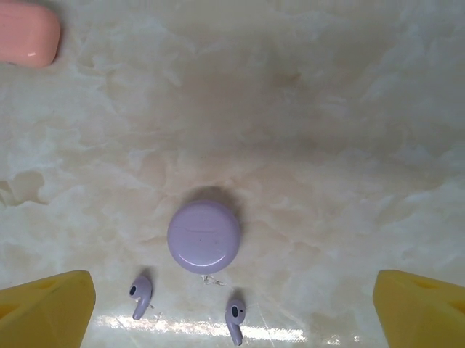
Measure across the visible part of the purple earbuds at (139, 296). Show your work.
Physical span ≈ 3.4 cm
Edges: (137, 320), (142, 273)
Span in pixels = √((142 − 137)² + (320 − 273)²) = 47 px
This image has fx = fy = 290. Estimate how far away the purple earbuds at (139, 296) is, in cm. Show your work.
Depth = focal length × physical span ÷ span in pixels = 290 × 3.4 ÷ 47 = 21.0 cm
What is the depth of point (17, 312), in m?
0.066
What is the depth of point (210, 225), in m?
0.184
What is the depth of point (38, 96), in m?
0.219
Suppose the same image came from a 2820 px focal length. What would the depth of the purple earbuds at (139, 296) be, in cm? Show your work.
Depth = focal length × physical span ÷ span in pixels = 2820 × 3.4 ÷ 47 = 204.0 cm
